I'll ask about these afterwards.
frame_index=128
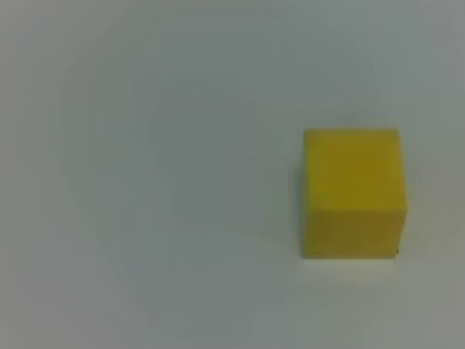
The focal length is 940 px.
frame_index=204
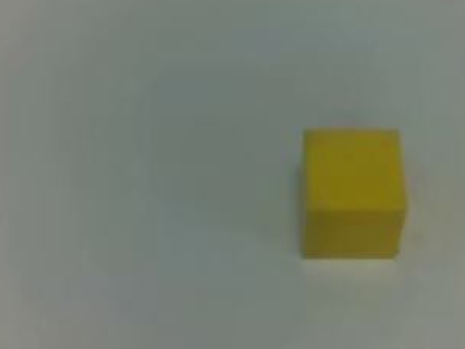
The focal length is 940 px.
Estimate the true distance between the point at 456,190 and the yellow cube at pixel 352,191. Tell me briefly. Just about 72 mm.
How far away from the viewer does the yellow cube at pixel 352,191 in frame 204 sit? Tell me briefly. About 361 mm from the camera.
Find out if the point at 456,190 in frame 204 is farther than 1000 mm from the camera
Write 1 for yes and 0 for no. 0
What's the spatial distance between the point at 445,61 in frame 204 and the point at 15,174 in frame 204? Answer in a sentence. My estimate is 208 mm.
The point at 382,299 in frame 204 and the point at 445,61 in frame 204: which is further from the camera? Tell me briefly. Farther: the point at 445,61 in frame 204
